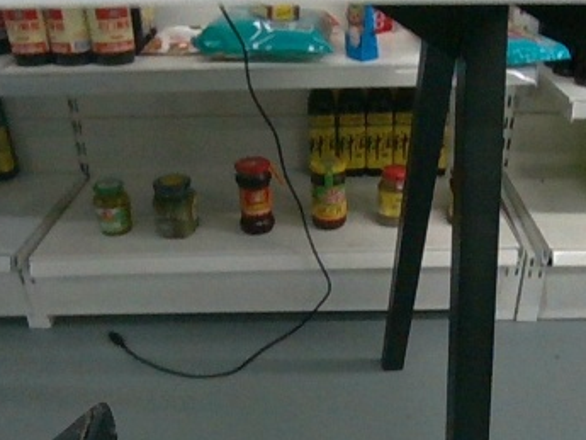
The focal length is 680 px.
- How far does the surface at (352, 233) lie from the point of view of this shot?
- It's roughly 129.2 centimeters from the lens.
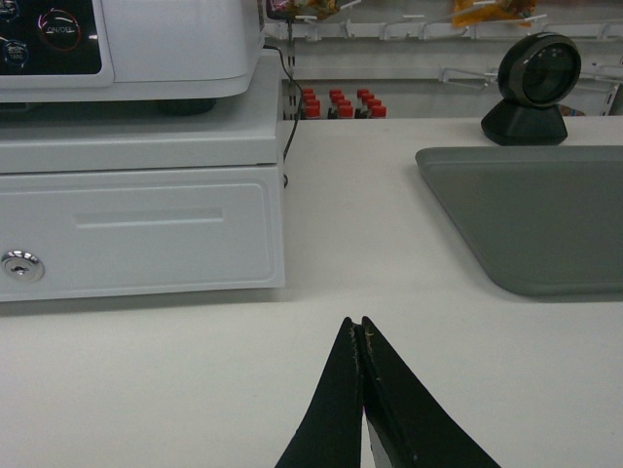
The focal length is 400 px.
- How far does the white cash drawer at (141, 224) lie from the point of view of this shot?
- It's roughly 20.9 centimeters from the lens.
